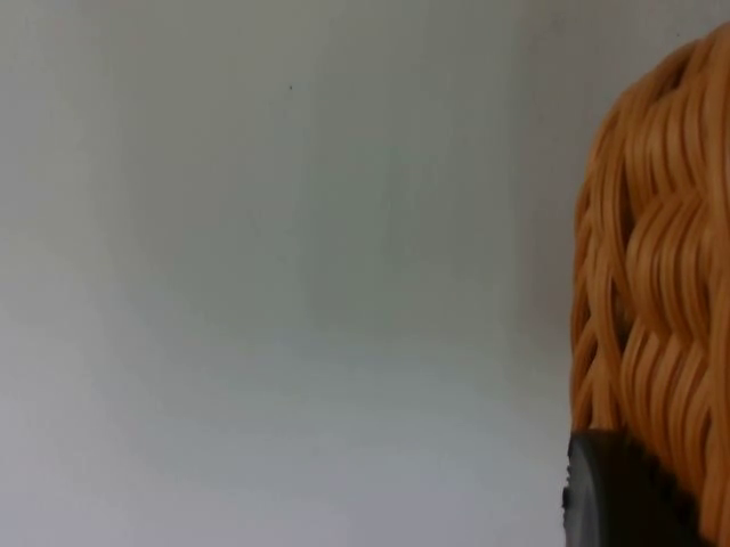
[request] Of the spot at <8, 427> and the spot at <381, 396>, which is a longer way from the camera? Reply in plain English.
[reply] The spot at <381, 396> is more distant.
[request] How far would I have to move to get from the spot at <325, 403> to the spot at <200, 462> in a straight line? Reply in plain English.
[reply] Estimated: 5.1 centimetres.
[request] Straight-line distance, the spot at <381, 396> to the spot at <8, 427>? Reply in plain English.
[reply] Best guess: 13.3 centimetres.
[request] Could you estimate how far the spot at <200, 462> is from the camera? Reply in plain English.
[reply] It's about 25.9 centimetres away.
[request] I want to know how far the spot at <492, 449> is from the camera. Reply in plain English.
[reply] Approximately 29.7 centimetres.
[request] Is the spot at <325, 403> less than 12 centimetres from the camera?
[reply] No
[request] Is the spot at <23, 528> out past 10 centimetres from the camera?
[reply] Yes
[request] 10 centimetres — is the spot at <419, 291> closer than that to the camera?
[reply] No
